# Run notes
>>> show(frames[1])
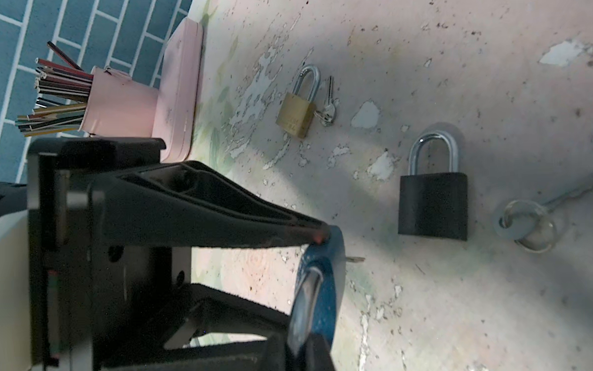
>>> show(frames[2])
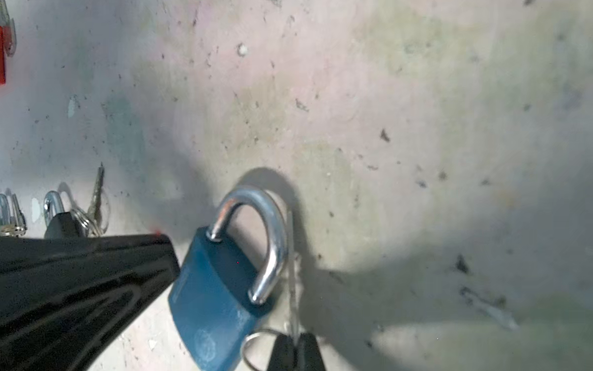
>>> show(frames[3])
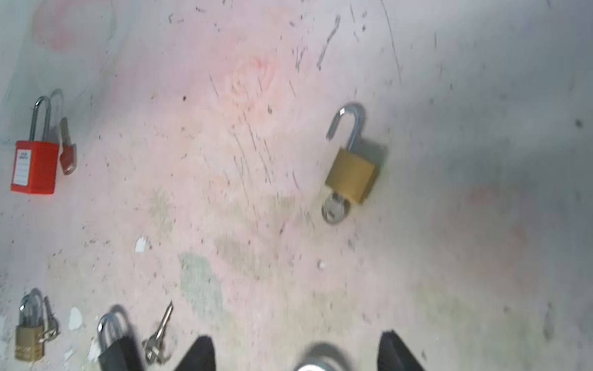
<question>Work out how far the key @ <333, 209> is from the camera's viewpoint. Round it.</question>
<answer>17 centimetres</answer>
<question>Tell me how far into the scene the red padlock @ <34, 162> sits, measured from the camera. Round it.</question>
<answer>30 centimetres</answer>
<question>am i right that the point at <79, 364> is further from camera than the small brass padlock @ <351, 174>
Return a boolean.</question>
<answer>True</answer>
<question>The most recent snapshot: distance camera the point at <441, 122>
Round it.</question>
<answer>15 centimetres</answer>
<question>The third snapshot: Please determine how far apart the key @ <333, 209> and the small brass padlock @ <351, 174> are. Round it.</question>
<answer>2 centimetres</answer>
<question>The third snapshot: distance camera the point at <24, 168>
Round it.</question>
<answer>30 centimetres</answer>
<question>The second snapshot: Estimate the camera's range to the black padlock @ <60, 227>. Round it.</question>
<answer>20 centimetres</answer>
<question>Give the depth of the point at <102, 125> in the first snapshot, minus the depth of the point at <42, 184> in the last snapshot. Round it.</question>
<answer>16 centimetres</answer>
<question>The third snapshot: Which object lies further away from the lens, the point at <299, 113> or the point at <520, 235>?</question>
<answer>The point at <299, 113></answer>
